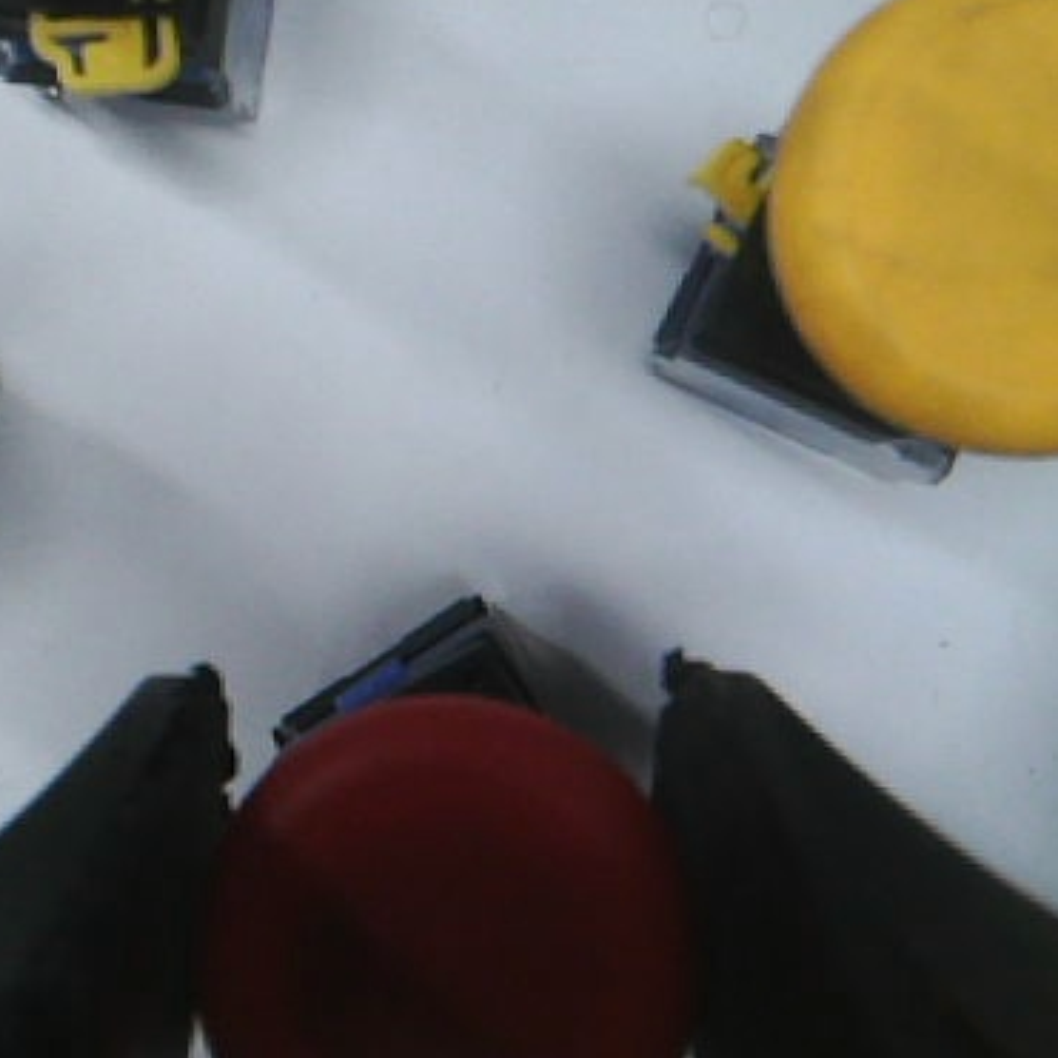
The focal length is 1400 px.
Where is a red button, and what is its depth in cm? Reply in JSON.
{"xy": [446, 956], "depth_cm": 10.1}
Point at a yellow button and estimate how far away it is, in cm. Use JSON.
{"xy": [1028, 212], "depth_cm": 10.5}
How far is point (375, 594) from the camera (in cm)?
18.0
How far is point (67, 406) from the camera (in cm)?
18.2
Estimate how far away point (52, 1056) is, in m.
0.06
